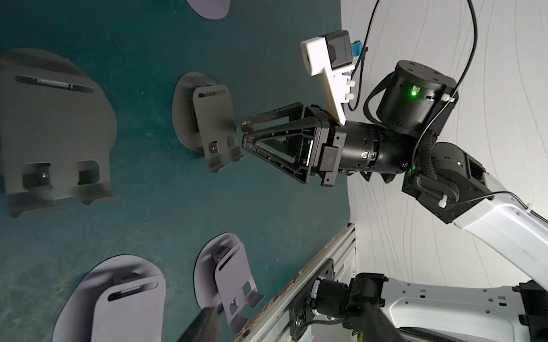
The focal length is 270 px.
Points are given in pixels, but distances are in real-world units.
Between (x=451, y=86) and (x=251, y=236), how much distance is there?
0.293 m

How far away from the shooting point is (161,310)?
0.243 metres

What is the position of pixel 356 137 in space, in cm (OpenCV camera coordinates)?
(9.2, -3.5, 28.7)

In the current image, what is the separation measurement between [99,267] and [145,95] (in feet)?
0.457

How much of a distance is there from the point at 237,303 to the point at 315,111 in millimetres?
231

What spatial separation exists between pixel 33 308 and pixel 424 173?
35.1cm

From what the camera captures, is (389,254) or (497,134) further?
(389,254)

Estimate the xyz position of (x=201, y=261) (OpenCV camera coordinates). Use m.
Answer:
(-0.079, 0.094, 0.303)

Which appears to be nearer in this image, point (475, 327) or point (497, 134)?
point (475, 327)

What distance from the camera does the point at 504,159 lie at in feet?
1.910

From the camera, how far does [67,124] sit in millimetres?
188

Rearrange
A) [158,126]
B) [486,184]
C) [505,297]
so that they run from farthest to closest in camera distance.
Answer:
[505,297] > [486,184] > [158,126]

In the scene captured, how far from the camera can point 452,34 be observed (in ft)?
1.993

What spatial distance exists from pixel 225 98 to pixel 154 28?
0.292 feet

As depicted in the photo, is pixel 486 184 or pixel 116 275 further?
pixel 486 184

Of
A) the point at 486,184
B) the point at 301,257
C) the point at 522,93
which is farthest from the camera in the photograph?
the point at 522,93

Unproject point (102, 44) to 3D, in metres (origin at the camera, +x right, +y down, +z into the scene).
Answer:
(-0.134, -0.093, 0.221)

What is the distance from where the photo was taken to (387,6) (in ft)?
2.215

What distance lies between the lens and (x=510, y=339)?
0.345 metres

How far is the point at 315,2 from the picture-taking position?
1.820ft

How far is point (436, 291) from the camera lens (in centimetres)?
42.2

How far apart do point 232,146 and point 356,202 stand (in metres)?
0.568

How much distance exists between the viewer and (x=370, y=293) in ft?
1.535
